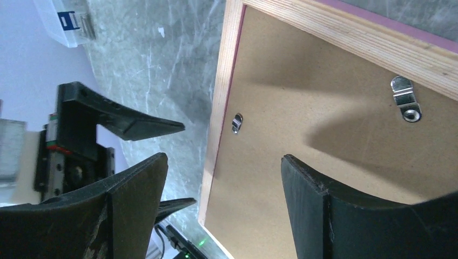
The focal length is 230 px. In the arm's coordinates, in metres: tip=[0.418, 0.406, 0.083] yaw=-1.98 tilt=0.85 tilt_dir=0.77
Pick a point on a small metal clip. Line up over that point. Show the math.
Small metal clip: at (406, 102)
Spot straight below the gripper: (272, 128)
Offset right in the image ≈ 0.072 m
Offset up in the image ≈ 0.048 m
Image right, in the arm's axes = (cos(yaw), sin(yaw)) = (cos(-1.98), sin(-1.98)) = (-0.398, -0.917)
Image up, in the arm's axes = (-sin(yaw), cos(yaw)) = (0.917, -0.398)
Move = offset right * image right + offset up * image up = 0.072 * (-0.398, -0.917) + 0.048 * (0.917, -0.398) = (0.015, -0.085) m
Goal = tip + move = (0.418, 0.406) + (0.015, -0.085) = (0.433, 0.321) m
Distance to move = sqrt(0.015^2 + (-0.085)^2) = 0.086 m
Lined up before the move (within 0.02 m)? 0.086 >= 0.02, so no
